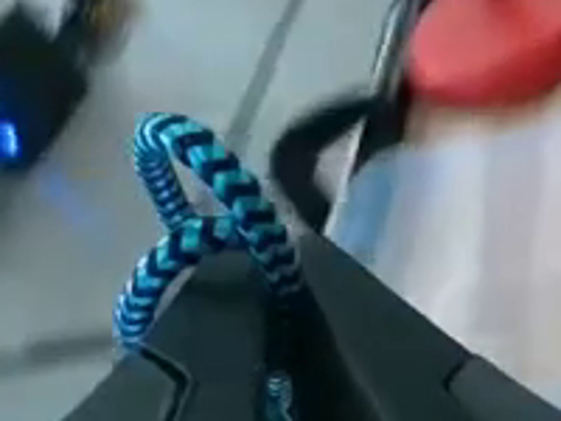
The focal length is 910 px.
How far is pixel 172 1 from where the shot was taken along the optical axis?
4.291 meters

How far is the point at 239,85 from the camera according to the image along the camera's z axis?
124.89 inches

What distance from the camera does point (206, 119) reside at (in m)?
3.136

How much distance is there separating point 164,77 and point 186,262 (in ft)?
11.933

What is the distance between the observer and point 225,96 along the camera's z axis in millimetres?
3178

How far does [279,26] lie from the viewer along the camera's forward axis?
3.335 m

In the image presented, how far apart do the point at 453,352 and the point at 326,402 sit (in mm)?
13

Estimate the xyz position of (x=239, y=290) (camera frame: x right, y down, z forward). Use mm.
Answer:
(-4, 8, 90)

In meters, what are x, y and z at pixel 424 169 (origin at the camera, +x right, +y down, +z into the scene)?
(0.089, -0.026, 0.575)

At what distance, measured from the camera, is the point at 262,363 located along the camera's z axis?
0.249 feet

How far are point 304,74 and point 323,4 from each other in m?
0.452

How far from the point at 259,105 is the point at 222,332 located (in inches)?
114.52

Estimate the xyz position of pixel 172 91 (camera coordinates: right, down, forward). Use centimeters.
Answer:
(-42.5, -46.6, 349.5)

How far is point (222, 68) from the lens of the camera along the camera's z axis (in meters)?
3.361

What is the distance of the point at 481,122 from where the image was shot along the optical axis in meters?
0.580

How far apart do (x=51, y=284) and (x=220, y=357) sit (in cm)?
292.8

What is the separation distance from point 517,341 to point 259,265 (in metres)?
0.368

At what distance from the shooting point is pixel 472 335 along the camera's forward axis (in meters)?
0.457
